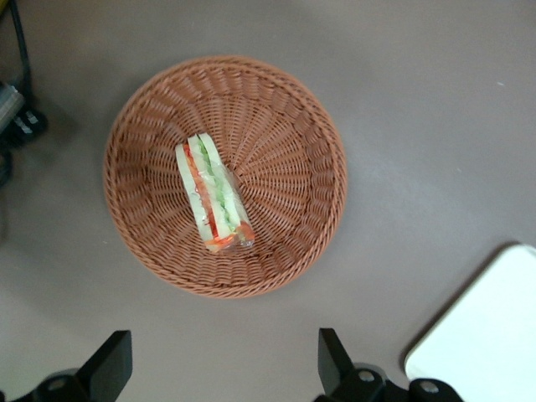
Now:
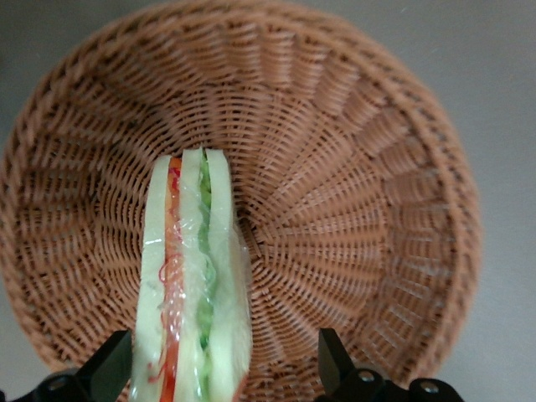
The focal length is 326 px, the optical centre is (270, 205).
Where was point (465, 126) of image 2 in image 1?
[324, 83]
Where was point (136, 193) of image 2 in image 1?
[169, 170]
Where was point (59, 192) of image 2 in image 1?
[130, 180]
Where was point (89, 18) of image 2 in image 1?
[119, 88]
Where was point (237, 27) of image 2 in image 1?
[196, 72]
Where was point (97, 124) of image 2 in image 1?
[141, 139]
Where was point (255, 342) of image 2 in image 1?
[255, 231]
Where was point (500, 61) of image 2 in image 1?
[329, 46]
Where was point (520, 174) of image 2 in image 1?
[361, 99]
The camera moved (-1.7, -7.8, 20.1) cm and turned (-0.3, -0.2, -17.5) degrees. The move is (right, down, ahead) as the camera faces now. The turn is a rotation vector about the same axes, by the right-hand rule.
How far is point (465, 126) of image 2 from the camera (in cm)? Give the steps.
In image 1: (324, 83)
Lens distortion: small
Without the rotation = (324, 83) rotated by (0.3, 0.2, 17.5) degrees = (360, 103)
Parallax in x = 360 - 465 = -105 px
Pixels from centre = 360 - 270 = 90 px
Depth = (focal length * move right - pixels from centre * move ahead) / parallax = (326 * (-1.7) - 90 * 20.1) / (-105) = (-554.2 - 1809) / (-105) = -2363.2 / (-105) = 22.5 cm
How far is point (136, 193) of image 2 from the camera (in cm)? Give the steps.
In image 1: (169, 170)
Lens distortion: small
Without the rotation = (169, 170) rotated by (0.3, 0.2, 17.5) degrees = (186, 140)
Parallax in y = 140 - 193 = -53 px
Pixels from centre = 140 - 205 = -65 px
Depth = (focal length * move down - pixels from centre * move ahead) / parallax = (326 * (-7.8) - (-65) * 20.1) / (-53) = (-2542.8 - (-1306.5)) / (-53) = -1236.3 / (-53) = 23.3 cm
